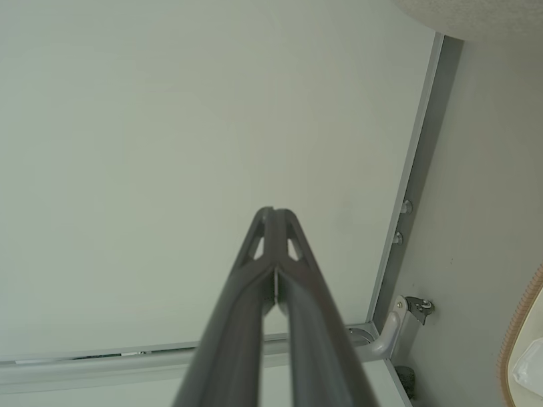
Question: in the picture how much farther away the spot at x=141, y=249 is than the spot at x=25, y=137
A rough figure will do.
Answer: 16 centimetres.

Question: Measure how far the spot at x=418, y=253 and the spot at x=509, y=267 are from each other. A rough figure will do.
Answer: Looks like 29 centimetres.

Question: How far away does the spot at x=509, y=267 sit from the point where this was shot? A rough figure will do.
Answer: The camera is 56 centimetres from the spot at x=509, y=267.

